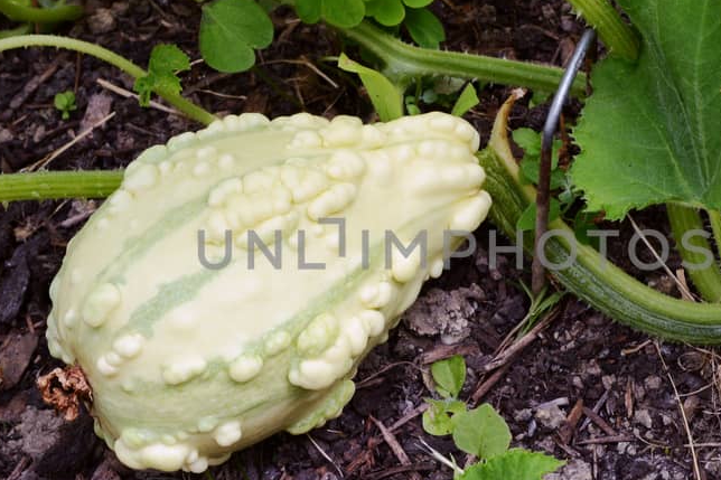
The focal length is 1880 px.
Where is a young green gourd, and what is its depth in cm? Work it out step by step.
Position in the image: (254, 274)
Opposite edges: (75, 385), (474, 131)
Size in pixels = √((474 - 75)² + (385 - 131)²) = 473 px
True size ≈ 14.7 cm
Depth = focal length · true size / size in pixels = 1880 · 14.7 / 473 = 58.4 cm
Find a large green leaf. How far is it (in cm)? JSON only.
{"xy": [665, 83], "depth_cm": 57.8}
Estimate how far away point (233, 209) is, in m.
0.581
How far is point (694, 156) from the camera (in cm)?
56.7
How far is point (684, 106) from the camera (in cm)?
57.0
